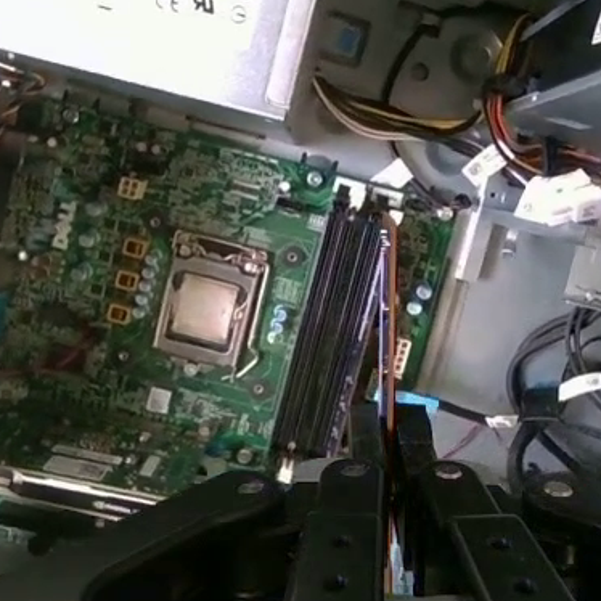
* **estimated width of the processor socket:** 2.0 inches.
